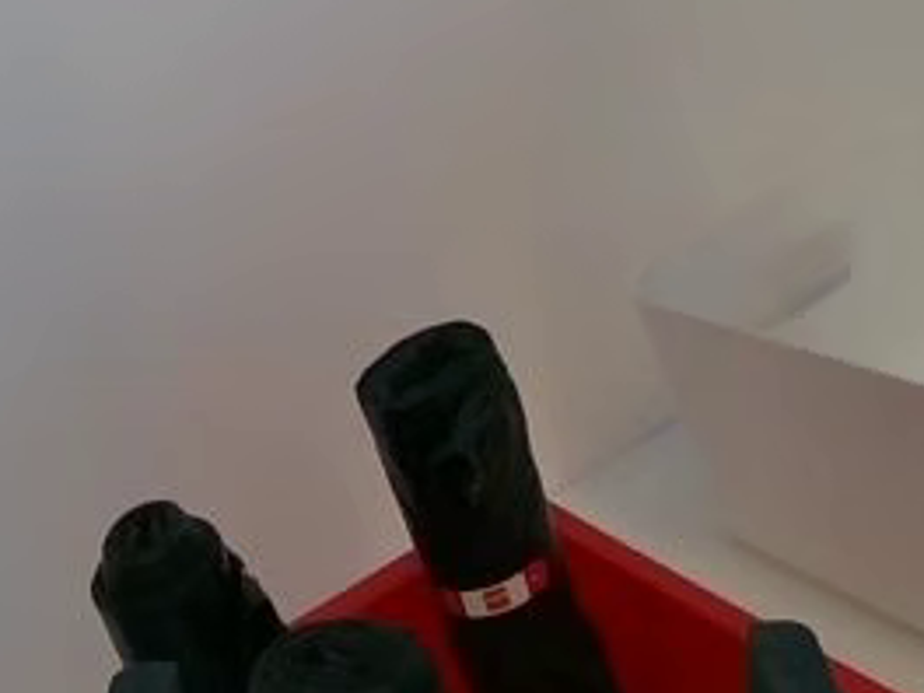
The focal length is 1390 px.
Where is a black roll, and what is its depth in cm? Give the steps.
Position in the image: (439, 397)
Endpoints: (436, 586), (554, 541)
Span in pixels = √((554 − 436)² + (586 − 541)²) = 126 px
Physical span ≈ 3.9 cm
Distance from the camera = focal length × physical span ÷ span in pixels = 1390 × 3.9 ÷ 126 = 43.0 cm
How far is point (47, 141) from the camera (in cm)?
49.5
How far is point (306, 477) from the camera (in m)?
0.573
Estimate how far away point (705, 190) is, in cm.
64.8
